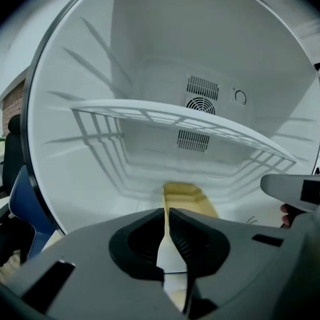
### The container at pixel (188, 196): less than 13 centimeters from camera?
No

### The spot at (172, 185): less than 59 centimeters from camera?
Yes

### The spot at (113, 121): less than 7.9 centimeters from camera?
No

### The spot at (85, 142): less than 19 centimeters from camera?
Yes

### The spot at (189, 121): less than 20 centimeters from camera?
Yes

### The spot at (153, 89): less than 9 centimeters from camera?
No

